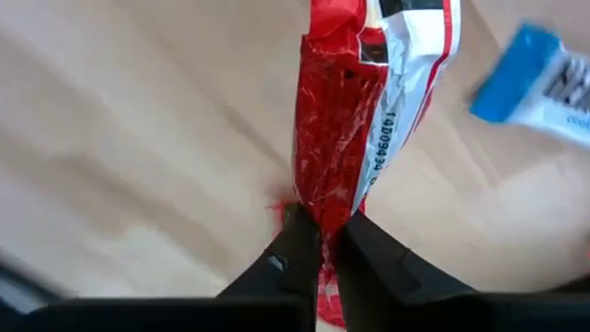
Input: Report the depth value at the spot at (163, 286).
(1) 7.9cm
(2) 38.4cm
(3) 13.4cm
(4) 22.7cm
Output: 4
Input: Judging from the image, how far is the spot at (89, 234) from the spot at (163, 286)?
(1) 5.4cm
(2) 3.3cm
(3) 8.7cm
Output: 1
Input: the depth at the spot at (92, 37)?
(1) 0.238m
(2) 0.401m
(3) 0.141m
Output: 3
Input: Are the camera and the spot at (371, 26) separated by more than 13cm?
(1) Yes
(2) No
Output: 2
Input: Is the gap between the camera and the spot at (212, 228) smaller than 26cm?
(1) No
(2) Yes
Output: 2
